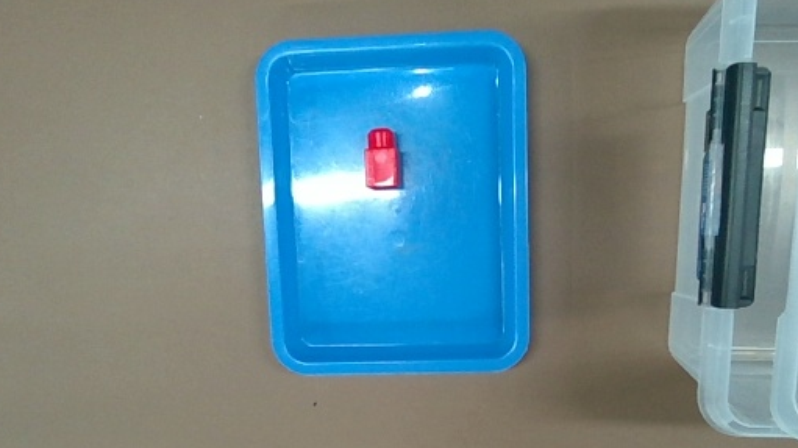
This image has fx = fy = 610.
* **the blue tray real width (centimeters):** 26.3
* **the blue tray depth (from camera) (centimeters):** 64.1
